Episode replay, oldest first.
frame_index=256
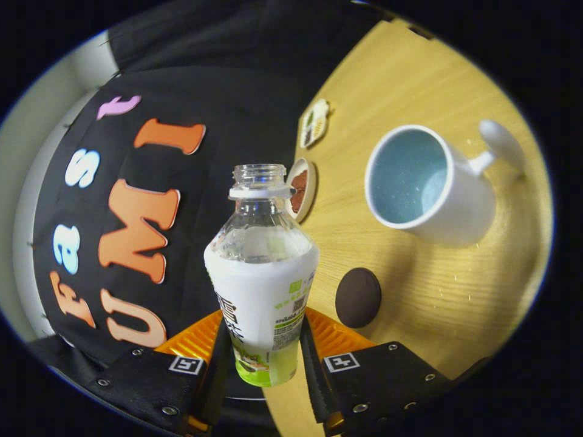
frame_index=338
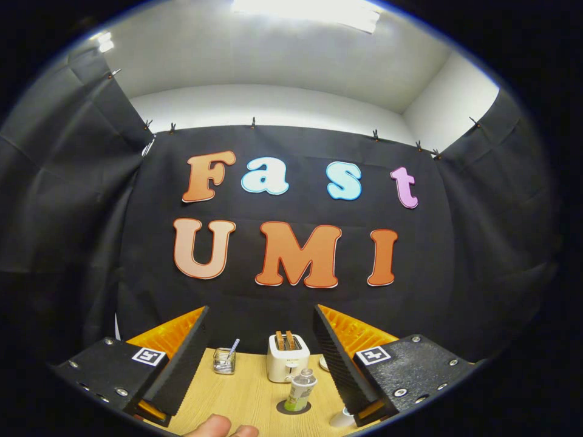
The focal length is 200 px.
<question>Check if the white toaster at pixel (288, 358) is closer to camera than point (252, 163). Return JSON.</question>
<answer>{"value": true}</answer>
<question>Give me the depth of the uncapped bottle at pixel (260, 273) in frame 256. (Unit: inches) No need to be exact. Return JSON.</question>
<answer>{"value_in": 3}</answer>
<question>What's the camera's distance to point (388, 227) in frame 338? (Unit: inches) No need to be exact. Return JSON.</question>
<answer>{"value_in": 34}</answer>
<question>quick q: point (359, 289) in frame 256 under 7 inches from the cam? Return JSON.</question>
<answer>{"value": false}</answer>
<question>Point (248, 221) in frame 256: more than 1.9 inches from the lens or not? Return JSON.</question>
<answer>{"value": true}</answer>
